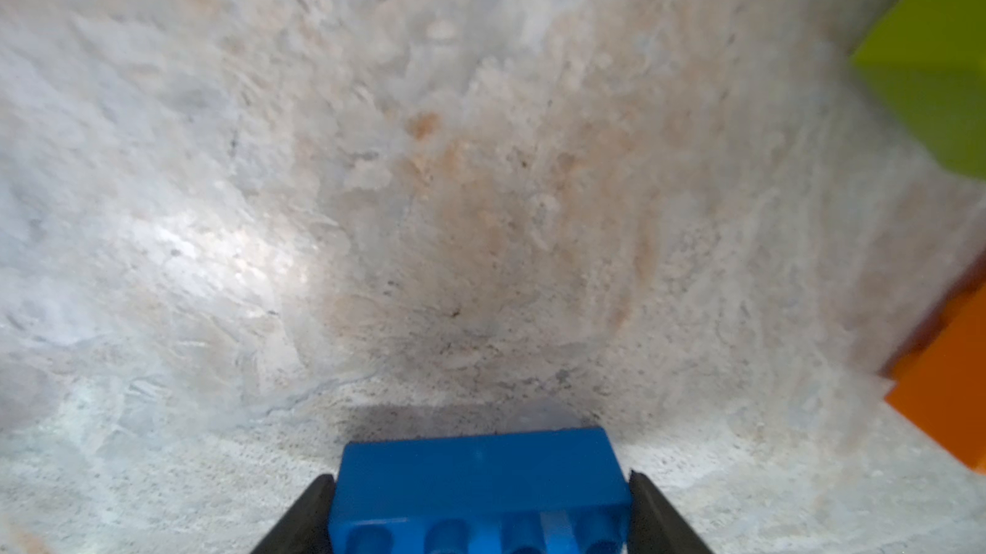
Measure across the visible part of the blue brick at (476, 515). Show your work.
True size ≈ 6.1 cm
Edge pixels: (330, 515), (629, 515)
Size in the image = 629 - 330 = 299 px
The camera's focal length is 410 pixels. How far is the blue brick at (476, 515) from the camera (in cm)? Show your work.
Distance from the camera = focal length * true size / size in the image = 410 * 6.1 / 299 = 8.4 cm
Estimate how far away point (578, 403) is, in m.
0.10
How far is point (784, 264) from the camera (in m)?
0.09
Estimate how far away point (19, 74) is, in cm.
6.4
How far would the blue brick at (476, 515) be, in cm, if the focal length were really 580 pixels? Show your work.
Distance from the camera = focal length * true size / size in the image = 580 * 6.1 / 299 = 11.8 cm
